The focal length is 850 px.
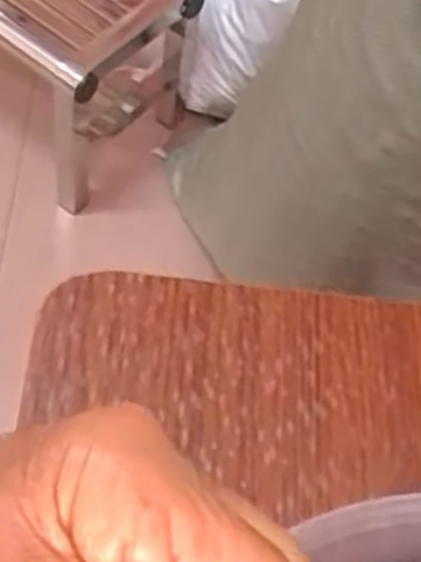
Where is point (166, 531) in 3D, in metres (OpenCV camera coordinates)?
(-0.008, 0.048, 0.162)

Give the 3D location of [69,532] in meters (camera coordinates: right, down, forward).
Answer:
(-0.027, 0.048, 0.163)

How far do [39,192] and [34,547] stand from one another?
84.0cm

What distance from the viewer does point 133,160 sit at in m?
1.019

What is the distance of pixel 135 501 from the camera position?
0.533 feet

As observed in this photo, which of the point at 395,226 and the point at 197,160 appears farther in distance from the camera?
the point at 197,160

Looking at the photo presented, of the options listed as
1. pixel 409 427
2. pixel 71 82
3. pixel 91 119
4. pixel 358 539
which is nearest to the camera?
pixel 358 539

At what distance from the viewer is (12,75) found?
1.046m

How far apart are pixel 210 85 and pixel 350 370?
2.355 ft

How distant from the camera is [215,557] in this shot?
0.538ft

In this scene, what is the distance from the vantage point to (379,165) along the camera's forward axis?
0.574m

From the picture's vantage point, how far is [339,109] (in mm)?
593

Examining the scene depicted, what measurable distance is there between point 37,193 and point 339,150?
0.466 m

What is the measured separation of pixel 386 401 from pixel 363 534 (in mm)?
68

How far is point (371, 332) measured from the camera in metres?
0.322

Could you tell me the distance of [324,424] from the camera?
305 mm

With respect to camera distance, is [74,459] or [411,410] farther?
[411,410]

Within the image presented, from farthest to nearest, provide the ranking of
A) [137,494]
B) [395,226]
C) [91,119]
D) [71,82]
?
[91,119], [71,82], [395,226], [137,494]

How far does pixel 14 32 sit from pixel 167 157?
25.6 centimetres

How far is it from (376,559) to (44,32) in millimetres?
693

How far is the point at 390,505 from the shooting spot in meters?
0.251

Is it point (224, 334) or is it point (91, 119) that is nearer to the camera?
point (224, 334)

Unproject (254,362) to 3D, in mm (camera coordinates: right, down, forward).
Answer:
(16, 30, 313)
